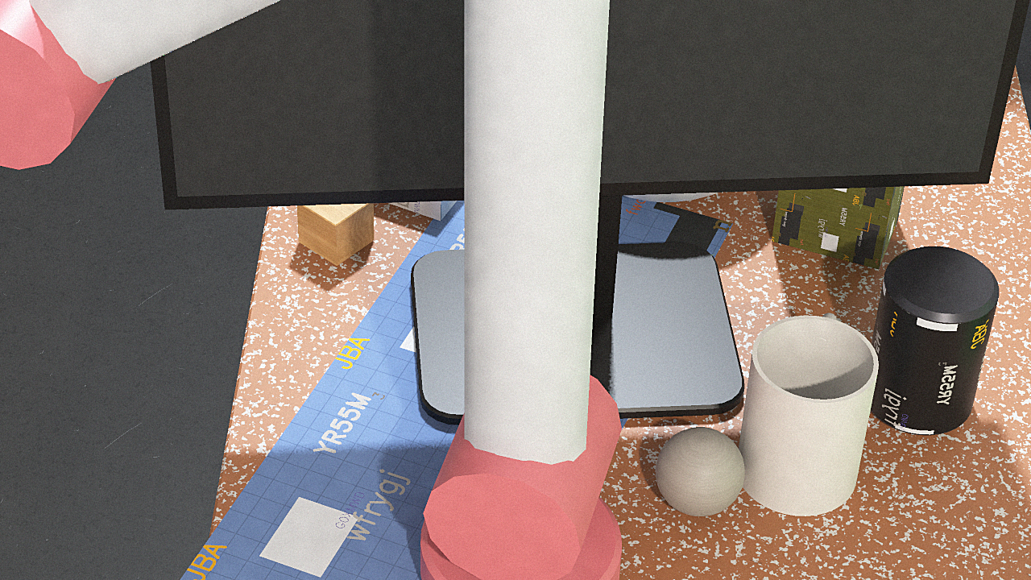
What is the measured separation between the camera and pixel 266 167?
1410 millimetres

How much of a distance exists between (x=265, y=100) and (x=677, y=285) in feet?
1.15

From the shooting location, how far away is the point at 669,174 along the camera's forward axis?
1.44m

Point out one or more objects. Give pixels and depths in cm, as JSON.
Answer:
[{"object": "monitor", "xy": [664, 131], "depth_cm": 141.9}, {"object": "mug", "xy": [803, 433], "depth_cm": 137.0}]

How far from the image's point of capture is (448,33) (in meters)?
1.35

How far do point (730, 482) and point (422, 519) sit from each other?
19.7cm

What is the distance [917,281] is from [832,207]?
0.17 meters

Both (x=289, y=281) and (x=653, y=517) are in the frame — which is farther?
(x=289, y=281)

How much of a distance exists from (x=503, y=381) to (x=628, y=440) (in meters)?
0.26

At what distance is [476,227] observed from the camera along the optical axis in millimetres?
1160

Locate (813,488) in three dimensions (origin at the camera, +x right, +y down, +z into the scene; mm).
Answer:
(189, 126, 1403)

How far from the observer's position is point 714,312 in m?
1.55

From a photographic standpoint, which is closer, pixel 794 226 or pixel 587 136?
pixel 587 136

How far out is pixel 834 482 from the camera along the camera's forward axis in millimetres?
1405

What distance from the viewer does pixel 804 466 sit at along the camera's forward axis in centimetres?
138.9

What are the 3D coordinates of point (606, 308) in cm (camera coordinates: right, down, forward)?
(6.3, 1.3, 153.2)

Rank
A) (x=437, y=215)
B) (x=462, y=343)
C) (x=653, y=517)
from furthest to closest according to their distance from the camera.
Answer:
(x=437, y=215) > (x=462, y=343) > (x=653, y=517)

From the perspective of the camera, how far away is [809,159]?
1.45m
